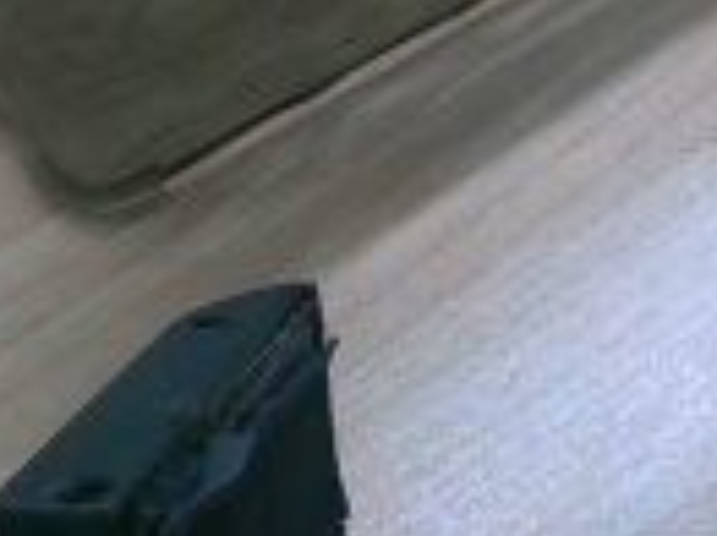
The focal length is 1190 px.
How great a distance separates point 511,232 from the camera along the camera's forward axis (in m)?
0.166

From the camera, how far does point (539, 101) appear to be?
17.8 centimetres

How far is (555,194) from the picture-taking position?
6.65 inches

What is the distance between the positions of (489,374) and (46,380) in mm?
55

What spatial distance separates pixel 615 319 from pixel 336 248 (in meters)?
0.039

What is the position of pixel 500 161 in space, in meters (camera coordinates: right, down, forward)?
(0.021, -0.015, 0.173)

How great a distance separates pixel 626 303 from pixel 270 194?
0.169 feet

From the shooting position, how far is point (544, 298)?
0.525ft

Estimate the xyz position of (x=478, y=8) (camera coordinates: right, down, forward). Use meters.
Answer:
(0.019, -0.040, 0.188)

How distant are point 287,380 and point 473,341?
62 millimetres

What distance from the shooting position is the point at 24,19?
14.8 cm

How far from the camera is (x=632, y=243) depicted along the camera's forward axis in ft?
0.535

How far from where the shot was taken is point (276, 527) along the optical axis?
96 mm

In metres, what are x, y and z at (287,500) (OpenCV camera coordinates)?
(-0.005, 0.019, 0.099)

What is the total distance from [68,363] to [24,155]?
0.092 ft

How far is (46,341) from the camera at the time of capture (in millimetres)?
165

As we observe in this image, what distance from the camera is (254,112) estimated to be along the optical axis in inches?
6.96
